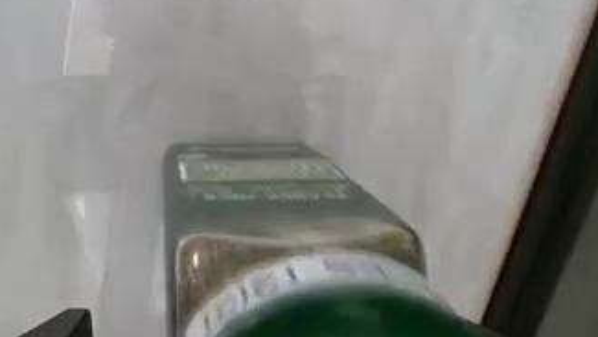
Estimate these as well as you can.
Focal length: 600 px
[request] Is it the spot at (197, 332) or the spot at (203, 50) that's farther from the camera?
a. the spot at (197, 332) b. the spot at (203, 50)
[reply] b
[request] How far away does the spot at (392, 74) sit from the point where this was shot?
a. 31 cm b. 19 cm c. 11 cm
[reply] b
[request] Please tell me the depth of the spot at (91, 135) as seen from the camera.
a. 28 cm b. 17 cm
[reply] b
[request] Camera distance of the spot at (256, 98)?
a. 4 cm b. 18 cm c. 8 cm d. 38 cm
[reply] b
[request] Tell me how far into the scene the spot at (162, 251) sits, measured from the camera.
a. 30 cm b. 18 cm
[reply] b
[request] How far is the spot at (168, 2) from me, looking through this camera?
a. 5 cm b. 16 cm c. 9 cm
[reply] b
